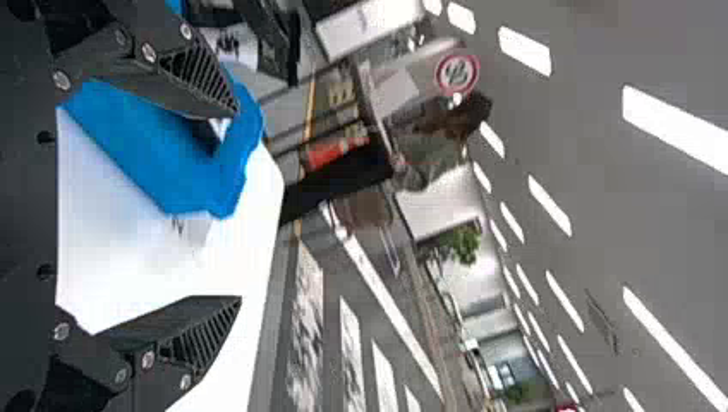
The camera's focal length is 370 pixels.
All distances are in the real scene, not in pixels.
Q1. I want to know how far pixel column 373, row 181 is from pixel column 344, row 48. No need to be exact.
A1. 5.6 meters

Q2. More than 0.9 meters between the camera and pixel column 373, row 181? (Y/N)
A2. Y

Q3. Let me know the depth of pixel column 558, row 237. No need to be exact.
A3. 5.2 meters

Q4. Pixel column 447, row 364: how much farther than pixel column 539, row 110? No need to be exact.
A4. 2.6 meters

Q5. I want to know how far pixel column 88, row 117 is from the camera. No need to be exact.
A5. 0.4 meters

Q6. Where along the depth axis is pixel column 328, row 302, counting from the camera? No need to be exact.
A6. 3.0 meters

